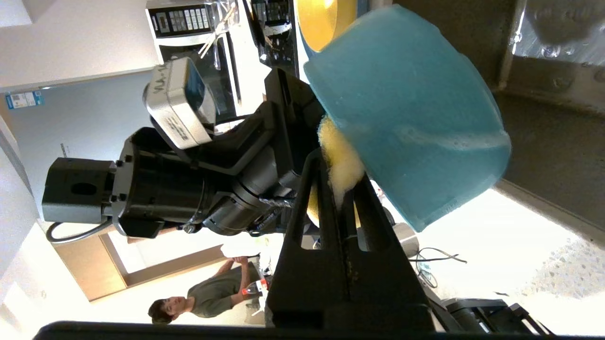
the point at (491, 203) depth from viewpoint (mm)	279
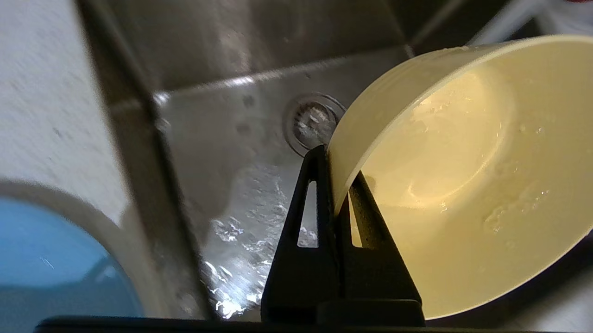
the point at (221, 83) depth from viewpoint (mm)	451
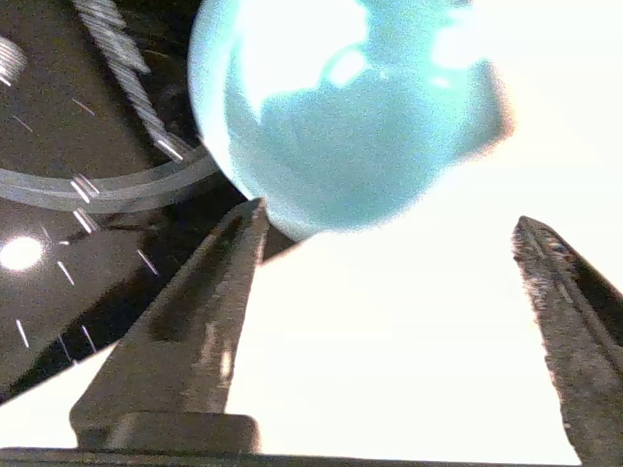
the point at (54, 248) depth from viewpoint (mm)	225
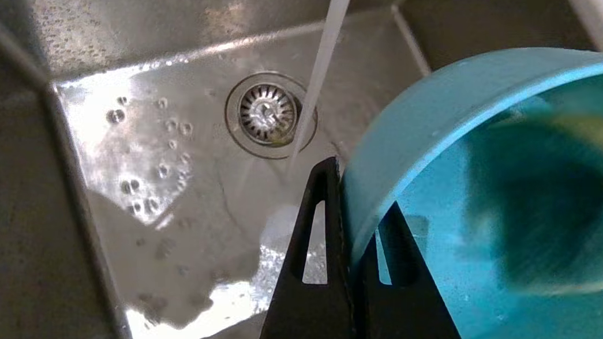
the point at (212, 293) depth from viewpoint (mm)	400
